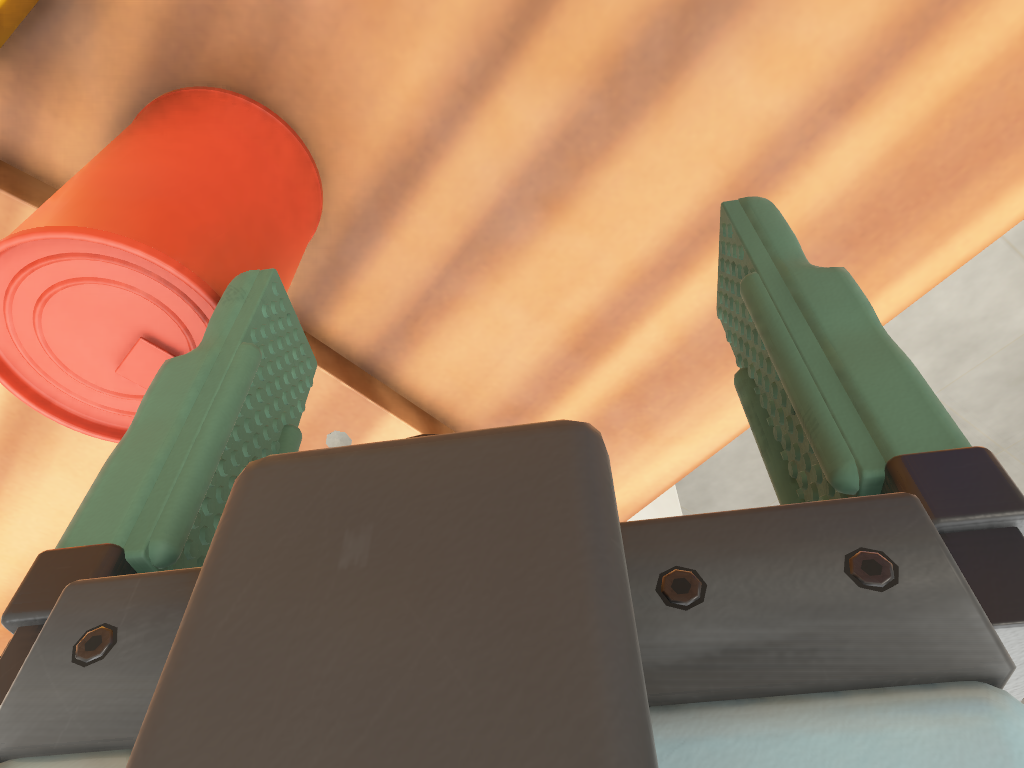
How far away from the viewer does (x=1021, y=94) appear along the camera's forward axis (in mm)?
212

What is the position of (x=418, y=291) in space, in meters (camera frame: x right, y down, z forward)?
(-0.034, -0.034, 0.256)

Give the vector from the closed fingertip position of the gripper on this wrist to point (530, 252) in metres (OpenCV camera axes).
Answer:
(0.009, -0.025, 0.089)

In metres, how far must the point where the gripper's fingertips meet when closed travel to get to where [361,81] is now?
0.095

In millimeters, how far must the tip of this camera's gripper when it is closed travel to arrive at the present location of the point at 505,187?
85

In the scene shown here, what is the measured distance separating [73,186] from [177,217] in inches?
1.06

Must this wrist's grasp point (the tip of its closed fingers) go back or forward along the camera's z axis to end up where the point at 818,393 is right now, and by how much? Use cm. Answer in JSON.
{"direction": "back", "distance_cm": 5.8}

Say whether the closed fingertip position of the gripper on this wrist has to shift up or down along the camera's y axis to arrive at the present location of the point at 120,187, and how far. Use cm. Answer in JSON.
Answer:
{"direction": "up", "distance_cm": 2.3}

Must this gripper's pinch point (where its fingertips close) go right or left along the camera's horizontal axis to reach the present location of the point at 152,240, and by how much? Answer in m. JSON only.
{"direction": "left", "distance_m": 0.074}

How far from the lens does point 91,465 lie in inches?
11.57

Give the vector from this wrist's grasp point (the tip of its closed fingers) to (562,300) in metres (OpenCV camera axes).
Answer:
(0.021, -0.010, 0.102)

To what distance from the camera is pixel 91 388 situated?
0.171 metres

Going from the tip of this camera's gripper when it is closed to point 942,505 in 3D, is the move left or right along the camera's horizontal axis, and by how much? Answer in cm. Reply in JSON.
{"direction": "right", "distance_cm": 5.1}

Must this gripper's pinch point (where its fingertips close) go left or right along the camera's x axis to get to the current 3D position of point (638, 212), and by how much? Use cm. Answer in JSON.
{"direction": "right", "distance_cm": 4.5}

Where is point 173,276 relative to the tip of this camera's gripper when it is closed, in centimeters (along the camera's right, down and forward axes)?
(-7.1, -0.2, -0.6)

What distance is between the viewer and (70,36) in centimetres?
19.9

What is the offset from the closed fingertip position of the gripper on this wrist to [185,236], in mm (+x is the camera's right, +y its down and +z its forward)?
(-70, -11, -2)

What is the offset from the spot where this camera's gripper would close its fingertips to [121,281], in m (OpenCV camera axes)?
(-0.083, -0.001, -0.005)

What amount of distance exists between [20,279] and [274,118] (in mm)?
90

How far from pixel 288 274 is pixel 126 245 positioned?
5.7cm
